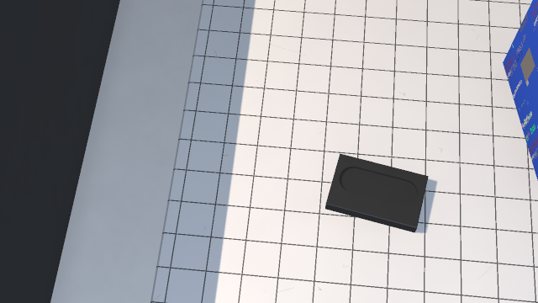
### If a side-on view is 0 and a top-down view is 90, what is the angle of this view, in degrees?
64 degrees

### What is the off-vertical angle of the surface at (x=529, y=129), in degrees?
0 degrees

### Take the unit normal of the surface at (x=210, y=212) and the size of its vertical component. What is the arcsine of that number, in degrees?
90 degrees

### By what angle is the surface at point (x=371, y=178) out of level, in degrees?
0 degrees

